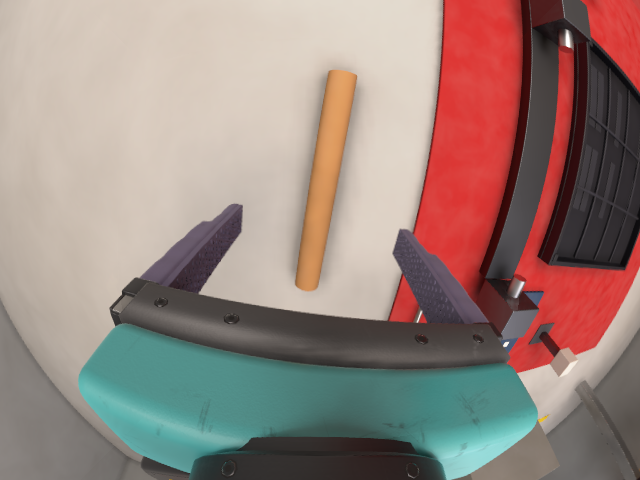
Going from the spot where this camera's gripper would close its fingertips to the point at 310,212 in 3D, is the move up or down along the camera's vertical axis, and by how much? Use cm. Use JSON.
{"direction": "up", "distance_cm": 2.7}

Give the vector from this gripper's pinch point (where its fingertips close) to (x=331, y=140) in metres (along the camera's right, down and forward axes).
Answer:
(0.013, -0.108, 0.079)

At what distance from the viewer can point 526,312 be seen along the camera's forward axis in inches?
11.43

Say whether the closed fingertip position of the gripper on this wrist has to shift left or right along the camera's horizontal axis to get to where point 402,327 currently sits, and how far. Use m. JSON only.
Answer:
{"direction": "right", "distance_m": 0.027}

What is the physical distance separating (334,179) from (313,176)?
26 mm

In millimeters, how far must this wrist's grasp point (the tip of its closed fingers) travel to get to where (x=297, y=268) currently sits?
173

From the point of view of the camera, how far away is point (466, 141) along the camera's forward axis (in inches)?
11.99

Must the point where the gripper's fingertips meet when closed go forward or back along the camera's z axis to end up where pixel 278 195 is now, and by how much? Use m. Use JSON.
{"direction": "forward", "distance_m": 0.143}

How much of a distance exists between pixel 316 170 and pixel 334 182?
2.7cm

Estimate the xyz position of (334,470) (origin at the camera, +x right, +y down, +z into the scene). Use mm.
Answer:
(2, 36, 29)

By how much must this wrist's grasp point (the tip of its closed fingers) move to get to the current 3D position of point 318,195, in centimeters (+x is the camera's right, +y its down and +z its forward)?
(-0.2, -4.7, 10.7)

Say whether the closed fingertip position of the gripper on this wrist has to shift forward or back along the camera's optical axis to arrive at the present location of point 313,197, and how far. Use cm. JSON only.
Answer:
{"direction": "forward", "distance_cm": 11.1}

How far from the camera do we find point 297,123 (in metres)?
0.31

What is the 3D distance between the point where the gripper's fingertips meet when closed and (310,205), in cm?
12.2

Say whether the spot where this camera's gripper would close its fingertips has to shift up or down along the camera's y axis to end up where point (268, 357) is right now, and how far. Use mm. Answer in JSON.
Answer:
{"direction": "down", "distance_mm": 39}

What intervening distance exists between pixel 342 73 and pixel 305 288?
29.2 cm

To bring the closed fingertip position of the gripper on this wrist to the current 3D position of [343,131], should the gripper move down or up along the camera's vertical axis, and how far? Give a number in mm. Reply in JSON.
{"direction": "up", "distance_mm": 121}

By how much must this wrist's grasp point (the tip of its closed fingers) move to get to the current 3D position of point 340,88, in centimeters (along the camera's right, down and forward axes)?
(2.3, -16.6, 5.3)

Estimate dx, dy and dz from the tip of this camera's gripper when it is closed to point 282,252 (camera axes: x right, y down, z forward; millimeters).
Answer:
(-57, 27, 179)

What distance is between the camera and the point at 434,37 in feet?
0.83
